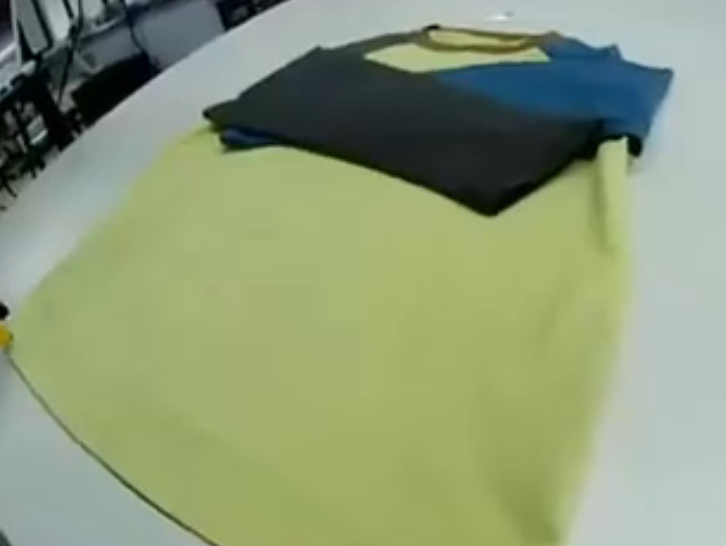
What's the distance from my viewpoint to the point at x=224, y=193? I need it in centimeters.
30.9

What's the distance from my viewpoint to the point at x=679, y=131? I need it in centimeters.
25.0

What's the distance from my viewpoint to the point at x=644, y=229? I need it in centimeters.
19.7

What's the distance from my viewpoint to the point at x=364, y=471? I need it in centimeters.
15.2

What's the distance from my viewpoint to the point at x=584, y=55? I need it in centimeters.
33.8

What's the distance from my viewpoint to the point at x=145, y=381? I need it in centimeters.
21.3

